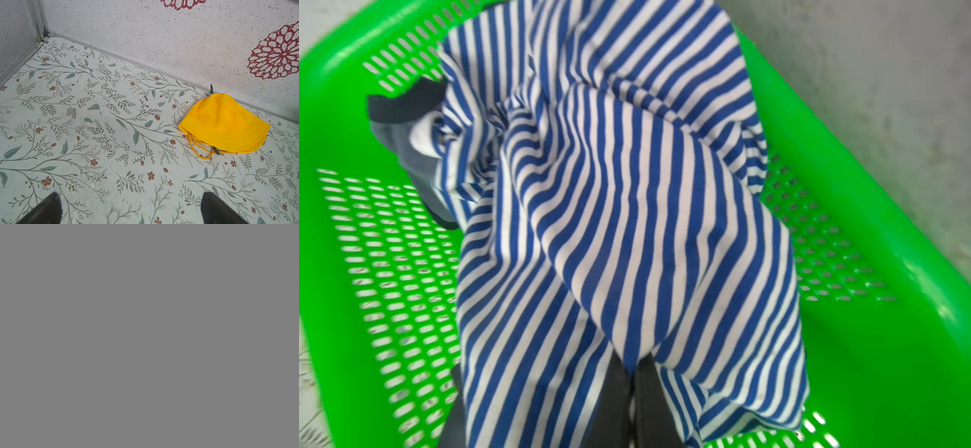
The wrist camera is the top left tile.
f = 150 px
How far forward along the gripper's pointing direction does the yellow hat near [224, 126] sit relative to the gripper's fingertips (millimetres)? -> 296
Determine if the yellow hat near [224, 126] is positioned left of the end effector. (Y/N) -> N
